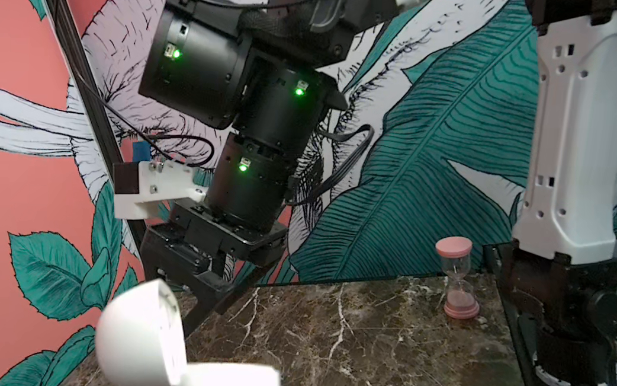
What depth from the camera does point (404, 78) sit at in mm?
721

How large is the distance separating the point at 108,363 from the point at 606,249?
44.2cm

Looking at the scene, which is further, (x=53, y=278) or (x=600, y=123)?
(x=53, y=278)

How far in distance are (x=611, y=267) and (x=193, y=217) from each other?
374 mm

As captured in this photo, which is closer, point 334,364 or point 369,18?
point 369,18

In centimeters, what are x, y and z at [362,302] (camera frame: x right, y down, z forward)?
(8.3, 17.3, 69.5)

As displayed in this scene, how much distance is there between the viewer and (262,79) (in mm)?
272

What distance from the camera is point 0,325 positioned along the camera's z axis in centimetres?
58.5

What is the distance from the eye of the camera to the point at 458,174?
0.752m

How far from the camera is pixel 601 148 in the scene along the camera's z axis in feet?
1.299

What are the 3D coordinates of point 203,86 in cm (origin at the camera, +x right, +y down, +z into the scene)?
(-6.7, -6.2, 24.6)

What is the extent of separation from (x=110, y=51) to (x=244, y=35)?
27.93 inches

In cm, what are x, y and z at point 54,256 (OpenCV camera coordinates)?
(-51.0, 11.7, 71.0)

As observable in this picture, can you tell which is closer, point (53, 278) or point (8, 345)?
point (8, 345)

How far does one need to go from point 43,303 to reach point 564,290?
0.781 meters

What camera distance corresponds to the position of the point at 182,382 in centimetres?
6.9

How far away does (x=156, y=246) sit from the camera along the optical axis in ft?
0.812

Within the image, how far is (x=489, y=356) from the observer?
53.6 centimetres

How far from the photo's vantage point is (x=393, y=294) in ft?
2.290

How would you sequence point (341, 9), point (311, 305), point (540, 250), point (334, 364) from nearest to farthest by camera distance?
point (341, 9) < point (540, 250) < point (334, 364) < point (311, 305)

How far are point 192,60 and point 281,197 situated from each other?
0.106m

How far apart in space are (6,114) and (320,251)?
2.189 ft

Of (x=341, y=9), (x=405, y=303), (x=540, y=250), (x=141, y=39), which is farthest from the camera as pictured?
(x=141, y=39)
